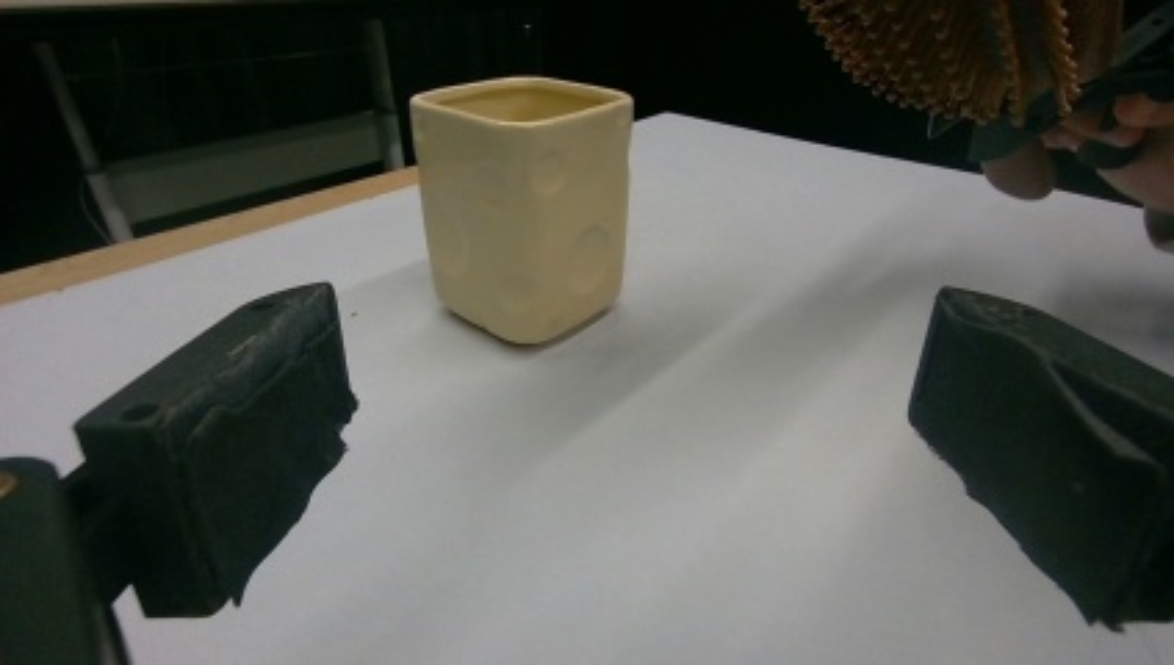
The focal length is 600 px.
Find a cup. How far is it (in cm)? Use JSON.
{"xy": [519, 137], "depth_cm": 23.4}
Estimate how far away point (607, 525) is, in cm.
20.8
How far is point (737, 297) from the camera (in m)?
0.345
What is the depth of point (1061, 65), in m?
0.170
